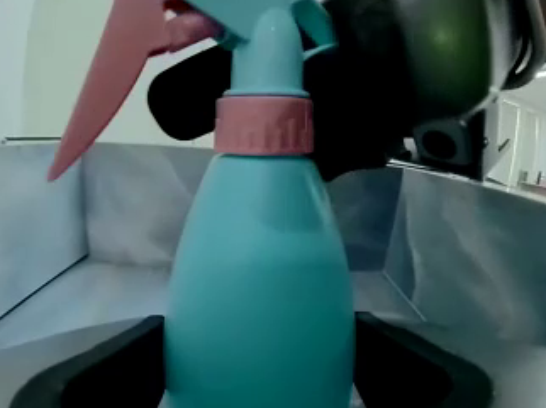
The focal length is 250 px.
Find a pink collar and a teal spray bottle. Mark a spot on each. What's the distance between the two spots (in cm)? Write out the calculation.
Pink collar: at (263, 126), depth ≈ 6.6 cm
Teal spray bottle: at (260, 317), depth ≈ 6.0 cm
Offset in the image plane ≈ 4.9 cm
Depth offset = 6.6 − 6.0 = 0.6 cm
Total distance = √(offset in the image plane² + depth offset²) = √(4.9² + 0.6²) = 4.9 cm
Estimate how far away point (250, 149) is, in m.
0.07
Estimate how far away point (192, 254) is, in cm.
6.9
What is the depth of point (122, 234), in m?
0.28
